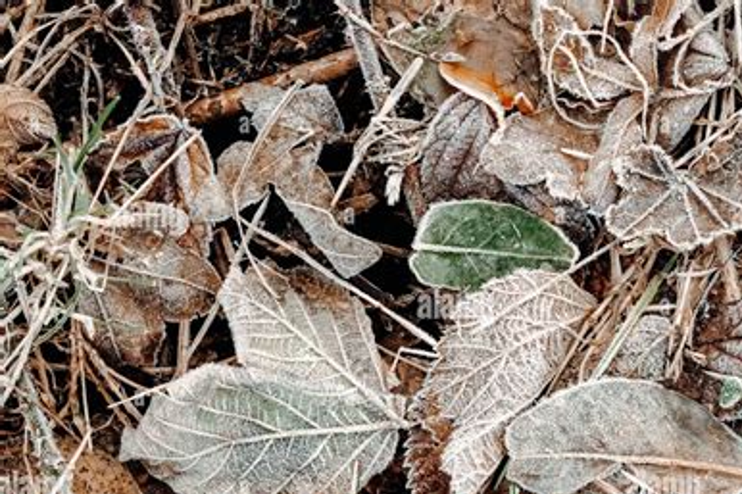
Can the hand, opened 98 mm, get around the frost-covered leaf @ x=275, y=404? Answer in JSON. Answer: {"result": true}
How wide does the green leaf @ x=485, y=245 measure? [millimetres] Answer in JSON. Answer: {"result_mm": 24}
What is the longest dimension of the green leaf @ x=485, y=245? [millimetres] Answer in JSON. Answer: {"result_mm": 46}
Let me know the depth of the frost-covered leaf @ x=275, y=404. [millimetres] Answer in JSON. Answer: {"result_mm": 580}
